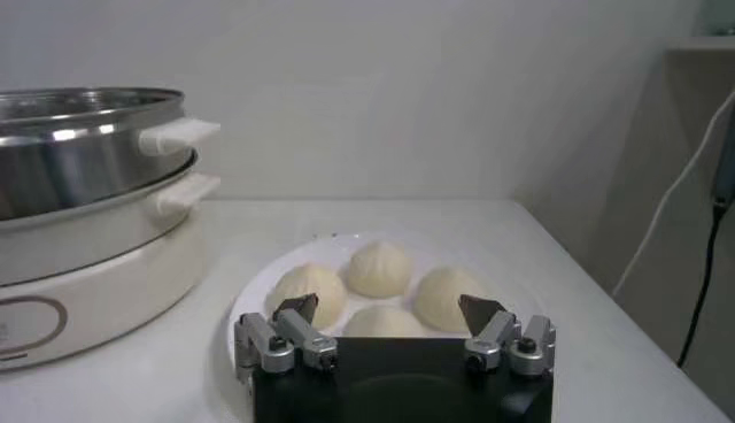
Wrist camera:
Looking at the spot at (424, 129) and the spot at (585, 359), the camera sits closer to the spot at (585, 359).
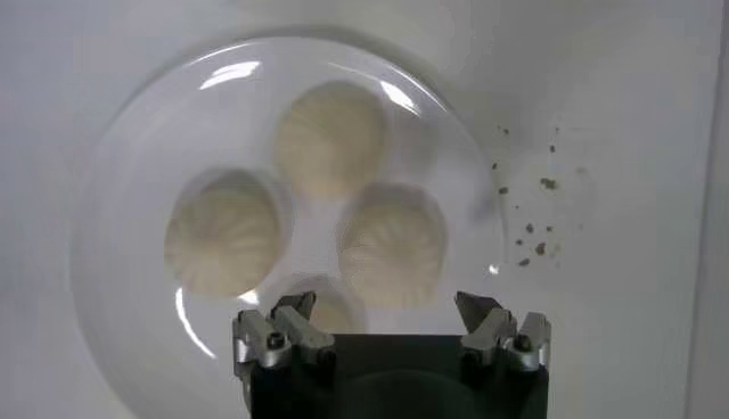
Looking at the spot at (691, 216) and the spot at (52, 183), the camera sits closer to the spot at (52, 183).
